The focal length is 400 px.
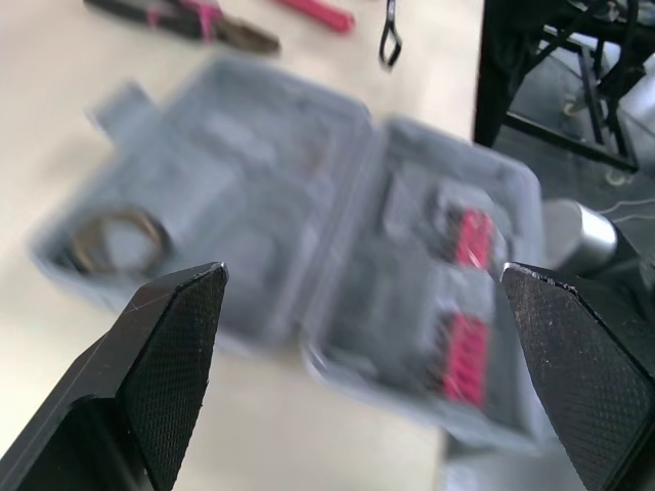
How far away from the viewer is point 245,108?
281mm

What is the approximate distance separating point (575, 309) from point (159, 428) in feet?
0.250

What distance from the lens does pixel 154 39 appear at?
12.23 inches

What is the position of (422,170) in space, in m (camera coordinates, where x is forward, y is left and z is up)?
(0.271, -0.063, 0.050)

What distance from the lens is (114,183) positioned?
21.1 centimetres

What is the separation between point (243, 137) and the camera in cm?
25.2

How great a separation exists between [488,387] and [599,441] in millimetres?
138

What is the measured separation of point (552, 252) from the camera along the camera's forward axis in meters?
0.390

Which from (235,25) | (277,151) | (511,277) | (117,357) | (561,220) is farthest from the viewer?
(561,220)

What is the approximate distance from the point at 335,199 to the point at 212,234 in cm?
7.4

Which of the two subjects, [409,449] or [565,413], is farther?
[409,449]

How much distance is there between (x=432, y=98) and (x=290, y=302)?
0.801ft

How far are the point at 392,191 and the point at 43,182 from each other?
0.643ft

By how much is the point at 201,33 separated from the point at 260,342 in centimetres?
26.3

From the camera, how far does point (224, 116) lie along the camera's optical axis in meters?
0.260

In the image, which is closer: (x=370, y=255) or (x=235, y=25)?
(x=370, y=255)

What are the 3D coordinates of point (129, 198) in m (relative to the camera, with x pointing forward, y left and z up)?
(0.212, 0.105, 0.024)

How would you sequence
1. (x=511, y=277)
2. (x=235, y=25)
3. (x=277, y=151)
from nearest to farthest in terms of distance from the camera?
(x=511, y=277)
(x=277, y=151)
(x=235, y=25)

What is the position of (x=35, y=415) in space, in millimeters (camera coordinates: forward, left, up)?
(55, 41, -24)

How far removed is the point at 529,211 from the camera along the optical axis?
0.271 m

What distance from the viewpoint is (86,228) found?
194 mm

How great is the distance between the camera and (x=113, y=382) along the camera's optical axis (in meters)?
0.057

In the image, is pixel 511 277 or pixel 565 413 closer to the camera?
pixel 565 413
